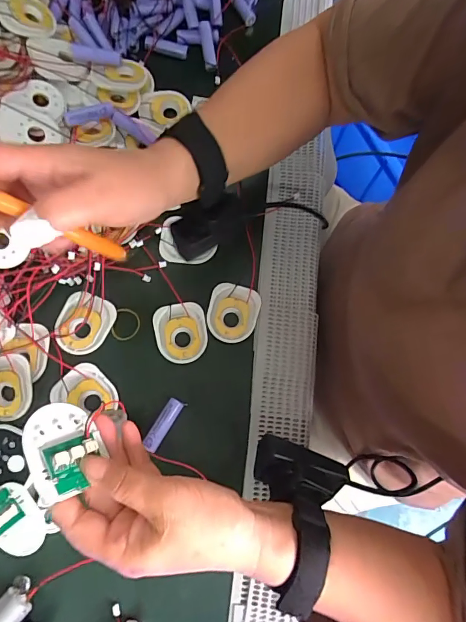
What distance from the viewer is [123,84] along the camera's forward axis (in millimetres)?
418

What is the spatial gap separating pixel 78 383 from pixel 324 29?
1.192 feet

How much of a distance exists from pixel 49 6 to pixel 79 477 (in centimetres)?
47.0

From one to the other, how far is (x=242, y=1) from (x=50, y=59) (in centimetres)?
23.6

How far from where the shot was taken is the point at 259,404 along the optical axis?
37.8 centimetres

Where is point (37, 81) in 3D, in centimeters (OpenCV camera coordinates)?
(-19.3, -22.7, 39.6)

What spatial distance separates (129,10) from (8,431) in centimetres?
46.1

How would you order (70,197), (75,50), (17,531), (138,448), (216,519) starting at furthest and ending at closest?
(75,50) > (17,531) > (138,448) > (216,519) > (70,197)

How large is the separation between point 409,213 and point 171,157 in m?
0.183

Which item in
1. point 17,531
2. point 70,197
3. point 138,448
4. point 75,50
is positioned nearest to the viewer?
point 70,197

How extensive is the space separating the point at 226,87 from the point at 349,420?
348 millimetres

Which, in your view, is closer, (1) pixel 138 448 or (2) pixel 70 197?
(2) pixel 70 197

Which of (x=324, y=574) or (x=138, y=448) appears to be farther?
(x=138, y=448)

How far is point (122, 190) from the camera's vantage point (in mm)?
232

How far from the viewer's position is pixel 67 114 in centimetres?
39.2

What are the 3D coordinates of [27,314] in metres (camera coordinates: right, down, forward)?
(-0.192, 0.004, 0.375)

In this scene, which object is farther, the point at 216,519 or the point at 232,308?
the point at 232,308

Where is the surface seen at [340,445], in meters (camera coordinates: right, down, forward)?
(0.124, 0.155, 0.460)

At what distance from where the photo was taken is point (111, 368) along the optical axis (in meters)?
0.429

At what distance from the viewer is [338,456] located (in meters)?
0.458

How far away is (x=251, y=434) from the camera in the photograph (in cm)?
36.8

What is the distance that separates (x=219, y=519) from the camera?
24.0cm

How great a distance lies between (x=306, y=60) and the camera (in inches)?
12.37
